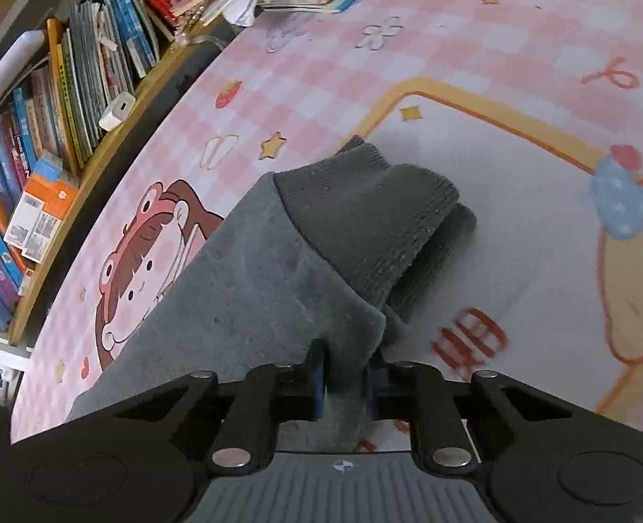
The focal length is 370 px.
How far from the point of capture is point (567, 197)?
139 millimetres

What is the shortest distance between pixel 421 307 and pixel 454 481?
11.5cm

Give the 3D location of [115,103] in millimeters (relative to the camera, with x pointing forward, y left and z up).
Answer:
(423, 282, 213)

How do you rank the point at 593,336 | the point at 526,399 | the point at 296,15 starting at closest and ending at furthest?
the point at 526,399
the point at 593,336
the point at 296,15

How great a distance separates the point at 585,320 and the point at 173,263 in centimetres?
28.5

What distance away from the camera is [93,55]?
40.7 centimetres

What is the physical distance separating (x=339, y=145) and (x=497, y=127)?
0.327ft

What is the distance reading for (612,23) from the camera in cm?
14.4

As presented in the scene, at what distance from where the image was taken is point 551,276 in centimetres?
13.4

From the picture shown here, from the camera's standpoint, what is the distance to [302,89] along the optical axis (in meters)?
0.282

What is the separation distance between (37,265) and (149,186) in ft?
1.035

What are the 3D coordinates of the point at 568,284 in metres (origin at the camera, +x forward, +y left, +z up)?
(0.128, -0.099, -0.010)

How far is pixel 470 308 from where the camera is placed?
0.491ft

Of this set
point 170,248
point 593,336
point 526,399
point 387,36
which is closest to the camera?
point 526,399

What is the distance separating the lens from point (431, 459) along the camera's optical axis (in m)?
0.055

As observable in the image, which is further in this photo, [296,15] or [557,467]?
[296,15]

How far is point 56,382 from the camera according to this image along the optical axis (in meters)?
0.391

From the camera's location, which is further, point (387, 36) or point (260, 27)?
point (260, 27)

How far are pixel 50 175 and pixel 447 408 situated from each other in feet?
1.856

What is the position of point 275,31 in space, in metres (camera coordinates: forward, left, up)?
(0.363, 0.054, 0.256)

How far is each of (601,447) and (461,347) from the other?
0.324 feet

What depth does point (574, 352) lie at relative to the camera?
11.8 centimetres
